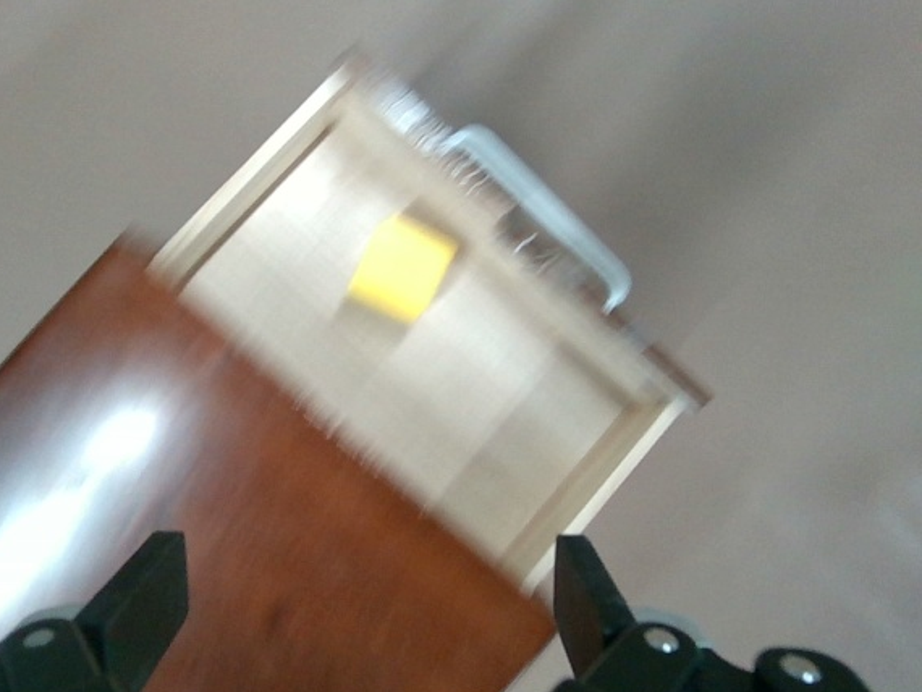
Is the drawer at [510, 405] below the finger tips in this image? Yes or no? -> no
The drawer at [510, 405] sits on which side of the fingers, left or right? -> right
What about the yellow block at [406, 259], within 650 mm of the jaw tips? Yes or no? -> yes
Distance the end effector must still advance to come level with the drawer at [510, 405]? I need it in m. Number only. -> 0.304
